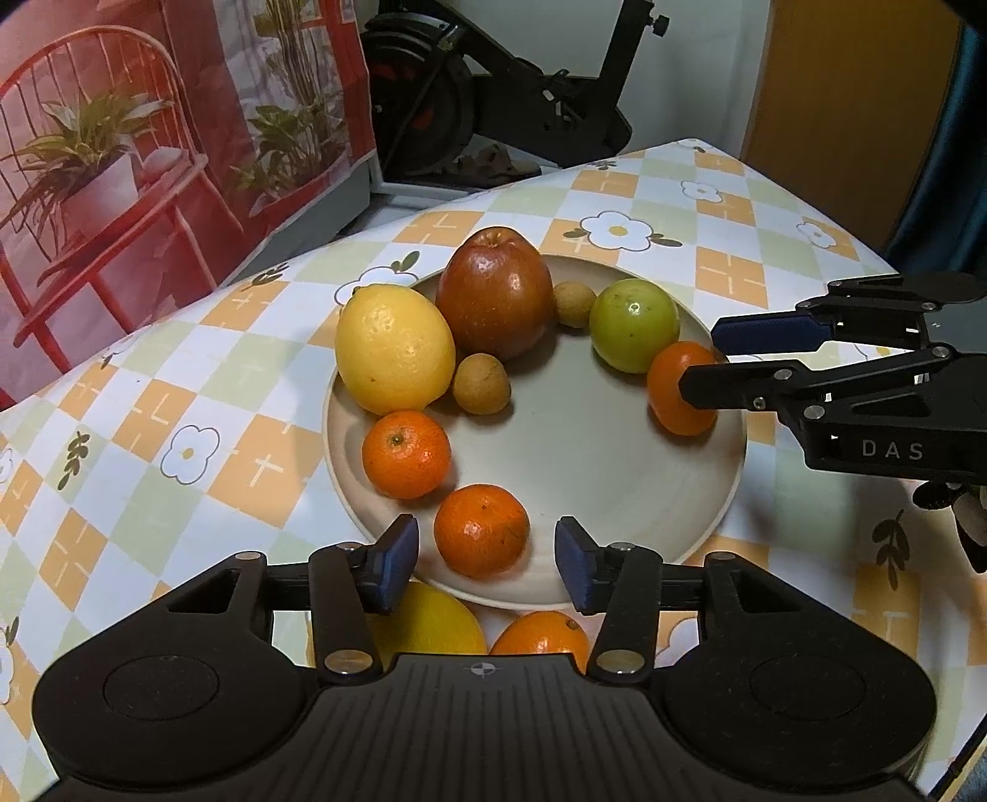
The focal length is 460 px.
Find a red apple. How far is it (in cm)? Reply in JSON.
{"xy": [496, 293], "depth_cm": 20.9}
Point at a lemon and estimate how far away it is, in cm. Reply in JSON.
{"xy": [395, 348], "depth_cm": 19.3}
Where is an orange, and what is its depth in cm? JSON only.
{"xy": [543, 632], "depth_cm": 14.1}
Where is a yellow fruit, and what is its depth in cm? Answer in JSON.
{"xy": [426, 620], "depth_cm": 13.3}
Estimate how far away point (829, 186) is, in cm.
54.0
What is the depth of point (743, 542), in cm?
18.3
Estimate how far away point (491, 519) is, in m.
0.168
